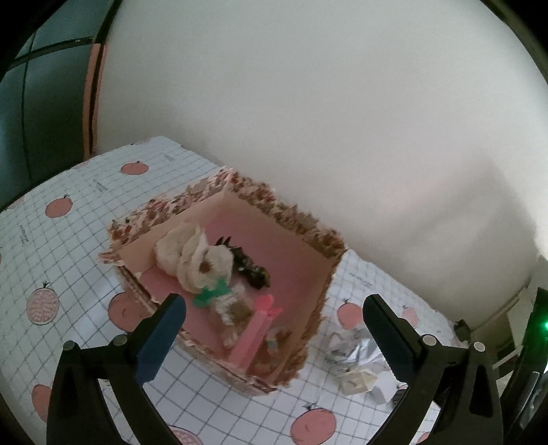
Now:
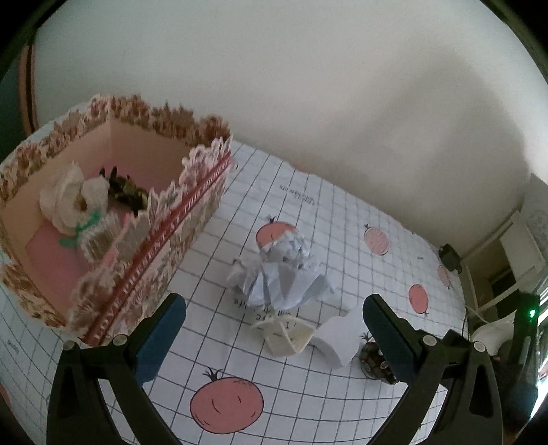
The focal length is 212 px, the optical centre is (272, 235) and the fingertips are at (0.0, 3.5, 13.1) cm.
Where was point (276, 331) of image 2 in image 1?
[349, 379]
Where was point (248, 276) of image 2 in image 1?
[349, 345]
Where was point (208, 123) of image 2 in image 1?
[328, 233]
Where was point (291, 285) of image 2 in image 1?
[373, 351]
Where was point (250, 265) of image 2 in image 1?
[346, 337]
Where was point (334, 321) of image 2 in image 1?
[383, 373]
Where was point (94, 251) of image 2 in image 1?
[232, 316]
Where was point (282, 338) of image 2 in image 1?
[351, 383]
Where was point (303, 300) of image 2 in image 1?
[372, 359]
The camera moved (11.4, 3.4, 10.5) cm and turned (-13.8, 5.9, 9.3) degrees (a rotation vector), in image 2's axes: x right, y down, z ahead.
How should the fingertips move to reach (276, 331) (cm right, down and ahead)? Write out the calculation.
Same point in image 1: (349, 379)
Lens distortion: too large to triangulate
Depth ~ 18.1 cm
Right of the camera ~ 0.4 cm
Down from the camera ~ 8.9 cm
Offset = (right, down, depth) - fingertips = (0.4, 8.9, 18.1) - (0.0, 3.5, 13.1) = (0.4, 5.4, 5.0) cm
Would the fingertips close on that exact spot? no
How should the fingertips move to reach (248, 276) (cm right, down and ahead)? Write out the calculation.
Same point in image 1: (349, 345)
Lens distortion: too large to triangulate
Depth ~ 17.5 cm
Right of the camera = (x - centre x) * depth / focal length = (248 - 272) * 17.5 / 212 = -2.0 cm
Down from the camera = (y - centre y) * depth / focal length = (276 - 235) * 17.5 / 212 = 3.4 cm
Offset = (right, down, depth) - fingertips = (-2.0, 3.4, 17.5) - (0.0, 3.5, 13.1) = (-2.0, -0.1, 4.4) cm
Would the fingertips close on that exact spot? no
